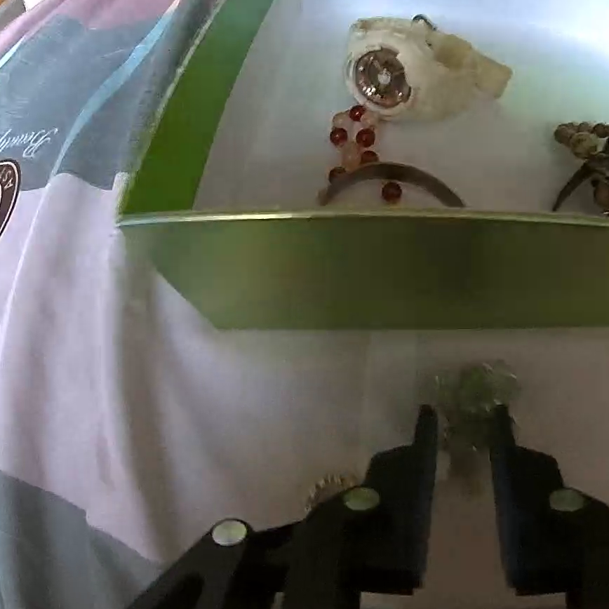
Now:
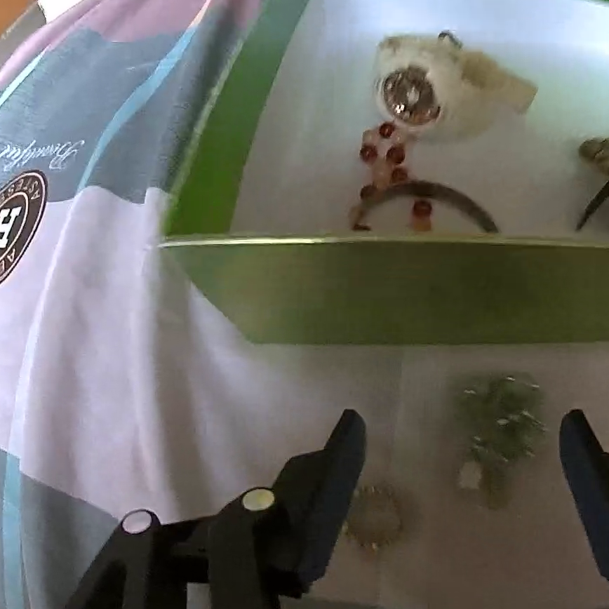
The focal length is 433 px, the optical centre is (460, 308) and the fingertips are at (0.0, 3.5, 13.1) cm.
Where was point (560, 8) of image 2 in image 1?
out of view
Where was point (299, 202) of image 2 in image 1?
[266, 184]
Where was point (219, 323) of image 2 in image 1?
[183, 309]
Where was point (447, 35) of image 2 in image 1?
[422, 18]
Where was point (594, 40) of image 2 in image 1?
[574, 27]
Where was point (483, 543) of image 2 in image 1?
[456, 535]
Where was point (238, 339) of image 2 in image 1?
[203, 325]
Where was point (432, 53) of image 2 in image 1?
[404, 35]
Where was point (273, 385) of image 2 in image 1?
[239, 373]
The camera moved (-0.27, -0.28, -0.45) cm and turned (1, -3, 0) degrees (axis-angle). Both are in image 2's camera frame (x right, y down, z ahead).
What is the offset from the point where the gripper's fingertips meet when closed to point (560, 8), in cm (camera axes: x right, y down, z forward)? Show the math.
Same point in image 1: out of view, so can't triangulate
Depth by eye: about 20.9 cm
Right of the camera: about 6.0 cm
Down from the camera: about -18.1 cm
Offset = (right, down, depth) - fingertips = (6.0, -18.1, 20.9) - (0.0, 3.5, 13.1) = (6.0, -21.6, 7.8) cm
If I closed now, would that point be between the fingertips? no
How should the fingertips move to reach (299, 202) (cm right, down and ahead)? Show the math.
Same point in image 1: (266, 184)
Lens distortion: too large to triangulate
Depth by eye: about 16.6 cm
Right of the camera: about -6.6 cm
Down from the camera: about -4.4 cm
Offset = (right, down, depth) - fingertips = (-6.6, -4.4, 16.6) - (0.0, 3.5, 13.1) = (-6.6, -7.9, 3.5) cm
If I closed now, would that point be between the fingertips? no
